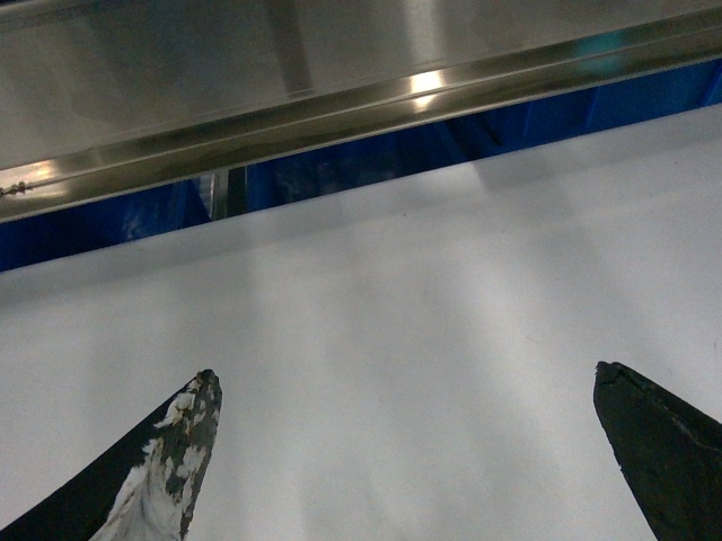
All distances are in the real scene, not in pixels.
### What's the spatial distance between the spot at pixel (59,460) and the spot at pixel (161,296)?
Close to 0.112 metres.

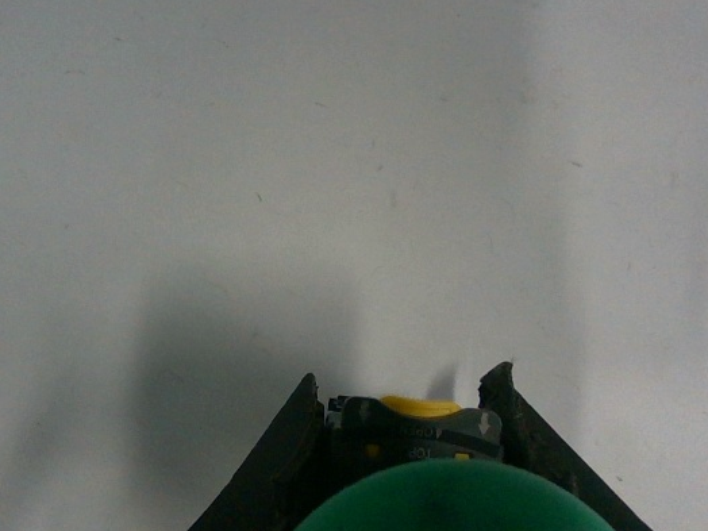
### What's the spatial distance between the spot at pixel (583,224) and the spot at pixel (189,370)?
Close to 0.097 metres.

